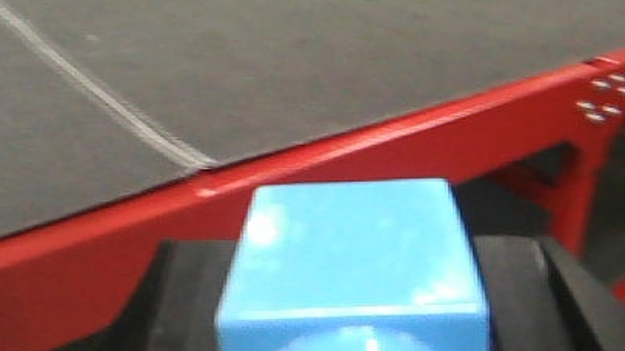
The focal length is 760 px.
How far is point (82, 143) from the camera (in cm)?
75.2
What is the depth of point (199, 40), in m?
1.021
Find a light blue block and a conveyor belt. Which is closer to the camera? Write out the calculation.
Light blue block: pixel (354, 314), depth ≈ 8.7 cm
Conveyor belt: pixel (245, 56), depth ≈ 98.0 cm
Compare the depths: 8.7 < 98.0
Closer: light blue block
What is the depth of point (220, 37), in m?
1.030
